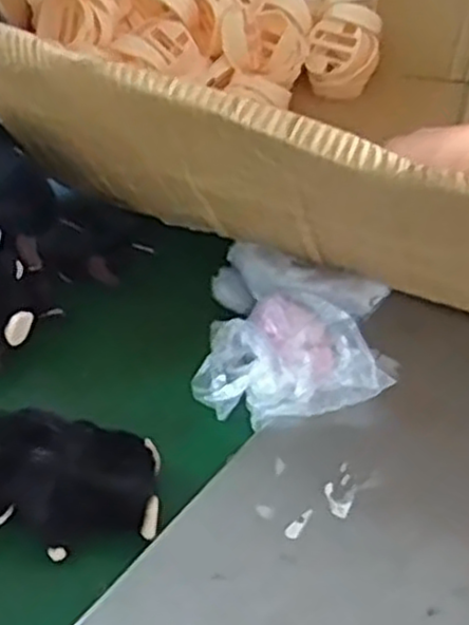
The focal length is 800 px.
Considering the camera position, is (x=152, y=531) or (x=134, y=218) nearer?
(x=152, y=531)

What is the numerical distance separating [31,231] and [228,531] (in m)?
0.26

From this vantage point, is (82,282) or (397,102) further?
(397,102)

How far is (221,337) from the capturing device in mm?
585

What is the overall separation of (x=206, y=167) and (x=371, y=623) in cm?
29.9

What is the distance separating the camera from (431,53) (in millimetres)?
793

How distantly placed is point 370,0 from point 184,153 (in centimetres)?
30.1

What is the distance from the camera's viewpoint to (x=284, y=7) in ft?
2.35

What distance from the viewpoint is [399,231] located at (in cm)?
50.6

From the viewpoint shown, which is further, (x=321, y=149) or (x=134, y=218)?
(x=134, y=218)

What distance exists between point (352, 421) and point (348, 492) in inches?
2.41

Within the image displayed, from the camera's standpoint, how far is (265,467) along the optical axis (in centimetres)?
50.7

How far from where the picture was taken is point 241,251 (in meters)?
0.65

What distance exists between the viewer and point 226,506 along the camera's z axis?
48.3 cm

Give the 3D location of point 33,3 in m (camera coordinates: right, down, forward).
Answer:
(-0.167, -0.256, 0.656)

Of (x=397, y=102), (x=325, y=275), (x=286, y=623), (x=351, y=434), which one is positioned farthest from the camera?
(x=397, y=102)

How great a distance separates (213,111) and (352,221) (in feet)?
0.37

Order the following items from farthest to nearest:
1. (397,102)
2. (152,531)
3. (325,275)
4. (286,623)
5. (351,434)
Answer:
(397,102) → (325,275) → (351,434) → (152,531) → (286,623)

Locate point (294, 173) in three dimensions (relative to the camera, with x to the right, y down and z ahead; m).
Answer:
(0.036, -0.085, 0.495)

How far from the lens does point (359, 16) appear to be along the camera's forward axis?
721 mm

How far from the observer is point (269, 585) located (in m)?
0.45

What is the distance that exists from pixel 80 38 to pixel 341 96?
25.4 centimetres

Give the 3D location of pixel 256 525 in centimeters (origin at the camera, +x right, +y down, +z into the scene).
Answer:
(1.3, 12.6, 47.4)
